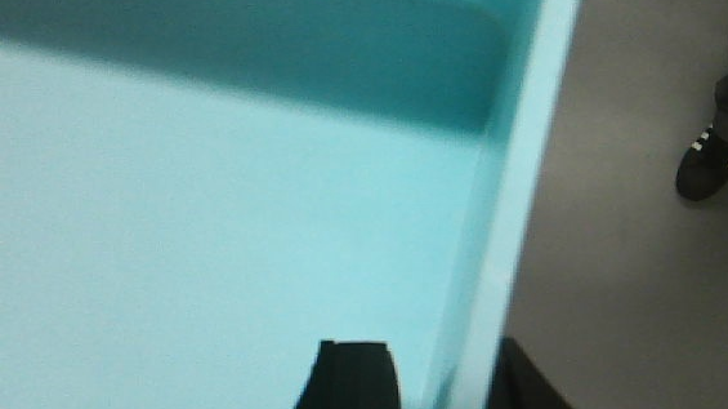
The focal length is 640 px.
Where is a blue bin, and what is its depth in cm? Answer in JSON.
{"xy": [215, 217], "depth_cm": 20.7}
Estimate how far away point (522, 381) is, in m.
0.096
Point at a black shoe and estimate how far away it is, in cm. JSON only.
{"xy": [709, 173], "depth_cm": 125.5}
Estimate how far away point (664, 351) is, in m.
1.133
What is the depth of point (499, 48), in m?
0.227
